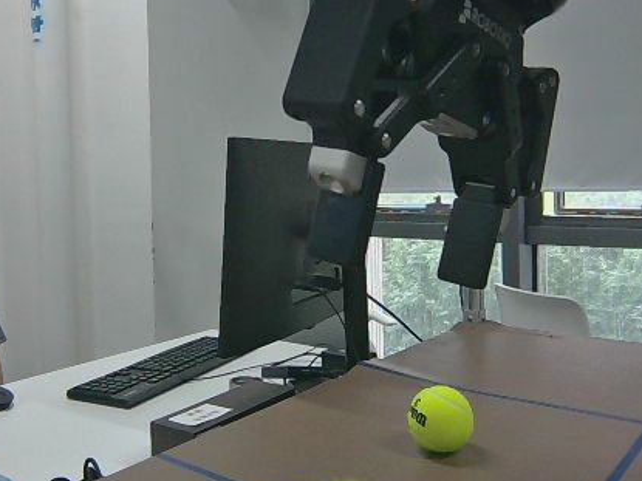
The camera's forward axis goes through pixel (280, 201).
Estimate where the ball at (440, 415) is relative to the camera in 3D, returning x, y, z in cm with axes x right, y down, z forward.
[16.5, 22.1, 74.0]
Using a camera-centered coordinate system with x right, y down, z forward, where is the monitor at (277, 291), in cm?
[-0.4, 14.3, 113.6]
